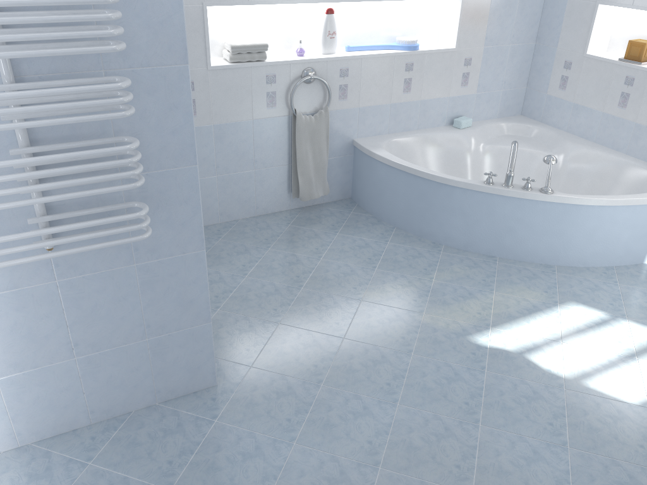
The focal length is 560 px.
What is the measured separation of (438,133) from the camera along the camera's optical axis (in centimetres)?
406

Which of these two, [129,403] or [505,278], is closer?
[129,403]

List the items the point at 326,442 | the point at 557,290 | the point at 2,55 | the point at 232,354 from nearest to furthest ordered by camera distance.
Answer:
the point at 2,55 → the point at 326,442 → the point at 232,354 → the point at 557,290

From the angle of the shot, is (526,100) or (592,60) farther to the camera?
(526,100)

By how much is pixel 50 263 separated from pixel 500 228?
8.02 ft

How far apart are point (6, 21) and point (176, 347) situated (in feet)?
4.22

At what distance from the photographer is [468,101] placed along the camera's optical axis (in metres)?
4.18

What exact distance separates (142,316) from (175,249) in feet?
0.96

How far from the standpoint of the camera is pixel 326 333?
8.92ft

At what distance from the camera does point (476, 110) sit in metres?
4.26

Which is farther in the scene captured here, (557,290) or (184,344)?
(557,290)

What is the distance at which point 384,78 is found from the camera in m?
3.76

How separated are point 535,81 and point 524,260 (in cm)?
169

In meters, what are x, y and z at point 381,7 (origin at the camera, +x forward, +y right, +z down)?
(3.73, 0.39, -1.56)

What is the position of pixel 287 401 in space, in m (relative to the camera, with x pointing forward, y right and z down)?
(2.32, -0.15, 0.66)

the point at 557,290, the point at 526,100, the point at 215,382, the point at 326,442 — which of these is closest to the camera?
the point at 326,442

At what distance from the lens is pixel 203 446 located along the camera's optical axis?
6.92ft

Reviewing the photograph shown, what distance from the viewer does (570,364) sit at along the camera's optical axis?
257 cm

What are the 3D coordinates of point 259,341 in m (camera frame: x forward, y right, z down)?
(2.65, -0.30, 0.47)

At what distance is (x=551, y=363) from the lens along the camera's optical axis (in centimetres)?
257

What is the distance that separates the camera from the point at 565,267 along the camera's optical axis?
332 centimetres

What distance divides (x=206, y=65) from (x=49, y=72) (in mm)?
1700

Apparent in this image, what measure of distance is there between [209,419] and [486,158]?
2.83 m
